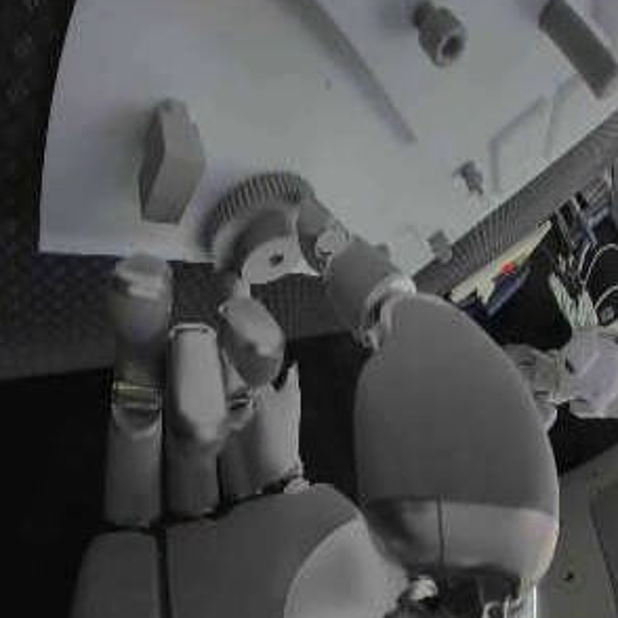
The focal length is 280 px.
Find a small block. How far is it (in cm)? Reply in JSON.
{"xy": [171, 156], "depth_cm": 6.0}
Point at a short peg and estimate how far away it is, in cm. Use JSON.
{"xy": [438, 30], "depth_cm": 5.7}
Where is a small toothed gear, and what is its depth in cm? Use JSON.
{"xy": [257, 215], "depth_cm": 11.7}
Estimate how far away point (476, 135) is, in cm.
14.9
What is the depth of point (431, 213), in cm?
22.6
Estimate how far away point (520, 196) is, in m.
0.30
